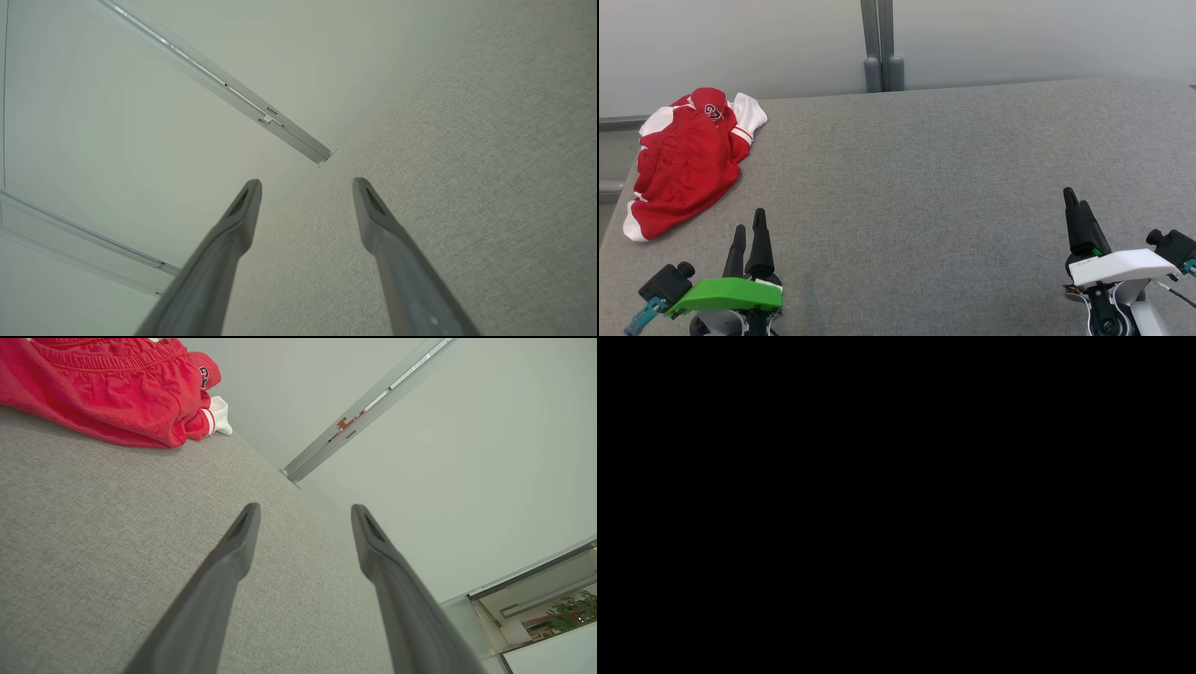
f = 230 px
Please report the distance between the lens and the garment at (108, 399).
The garment at (108, 399) sits about 21.5 cm away.
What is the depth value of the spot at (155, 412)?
About 23.0 cm from the camera.
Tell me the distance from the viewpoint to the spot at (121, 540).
It's about 17.9 cm away.
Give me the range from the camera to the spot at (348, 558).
Around 44.5 cm.
